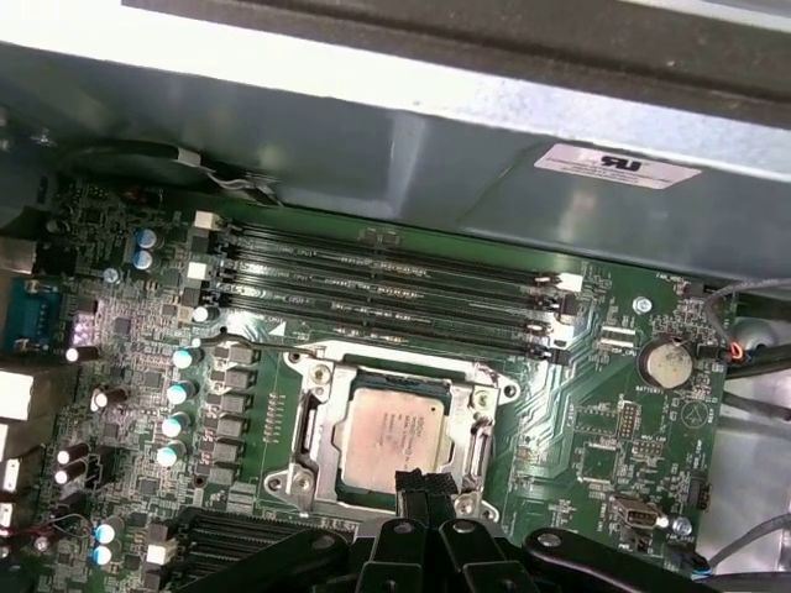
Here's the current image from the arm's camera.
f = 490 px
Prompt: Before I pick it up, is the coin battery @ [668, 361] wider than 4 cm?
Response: no

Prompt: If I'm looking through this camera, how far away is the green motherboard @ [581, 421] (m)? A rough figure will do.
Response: 0.22 m

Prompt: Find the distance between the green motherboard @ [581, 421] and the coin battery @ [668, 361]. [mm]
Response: 46 mm

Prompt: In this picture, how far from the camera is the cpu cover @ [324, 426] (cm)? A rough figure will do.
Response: 21 cm

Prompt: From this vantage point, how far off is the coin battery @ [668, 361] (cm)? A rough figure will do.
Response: 21 cm

